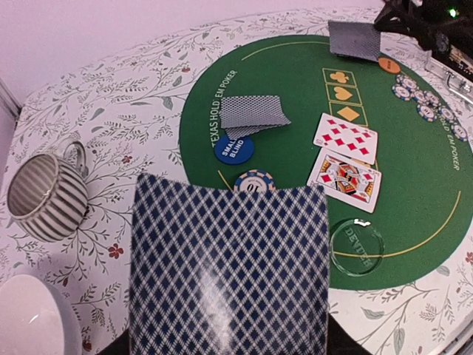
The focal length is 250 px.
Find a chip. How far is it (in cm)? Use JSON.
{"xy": [255, 180], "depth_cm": 26.4}
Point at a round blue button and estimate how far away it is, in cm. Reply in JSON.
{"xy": [235, 151], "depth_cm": 30.6}
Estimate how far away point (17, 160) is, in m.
0.34
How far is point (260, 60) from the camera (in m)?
0.42
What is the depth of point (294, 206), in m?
0.07
